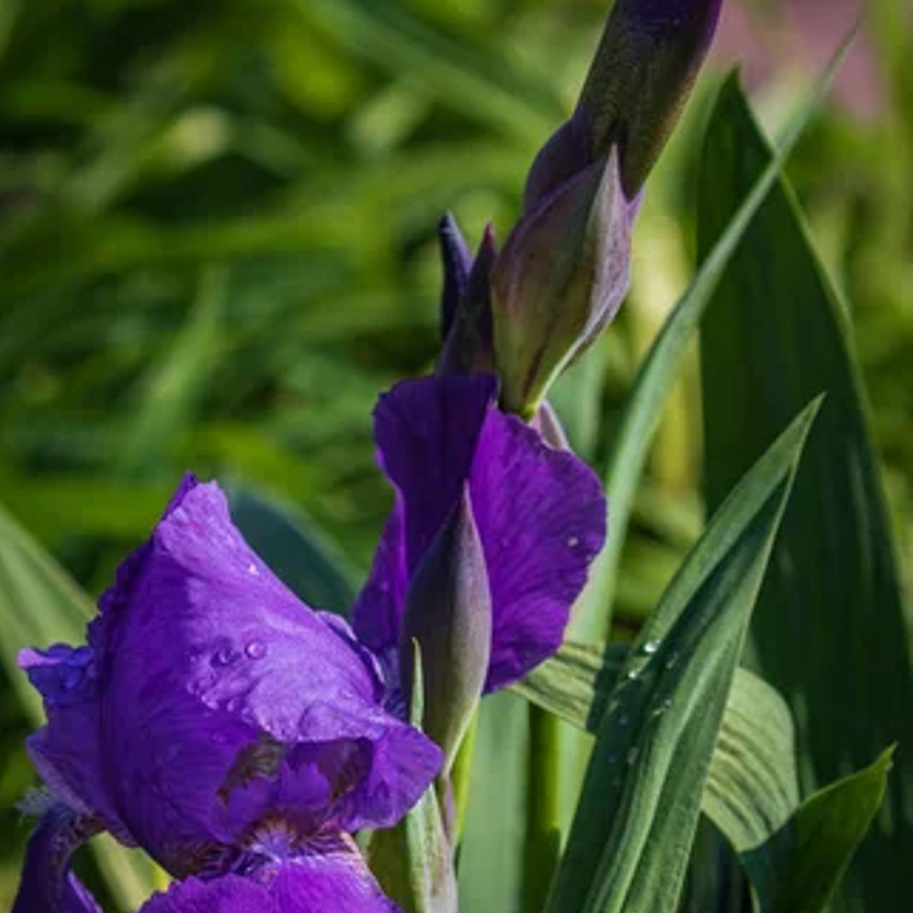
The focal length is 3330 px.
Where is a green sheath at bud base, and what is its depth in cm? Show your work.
Pixel: (561, 280)
Edges: (510, 408), (612, 149)
Span in pixels = √((612 − 510)² + (408 − 149)²) = 278 px
Actual span ≈ 4.9 cm
Depth = focal length × actual span / span in pixels = 3330 × 4.9 / 278 = 58.7 cm
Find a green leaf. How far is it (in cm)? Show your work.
Pixel: (666, 371)
Edges: (570, 627), (843, 46)
Span in pixels = √((843 − 570)² + (627 − 46)²) = 642 px
Actual span ≈ 12.6 cm
Depth = focal length × actual span / span in pixels = 3330 × 12.6 / 642 = 65.4 cm
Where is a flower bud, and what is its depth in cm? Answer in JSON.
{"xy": [669, 4], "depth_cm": 57.2}
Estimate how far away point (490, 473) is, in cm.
58.7
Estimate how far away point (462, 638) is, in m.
0.573
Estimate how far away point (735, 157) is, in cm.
72.2
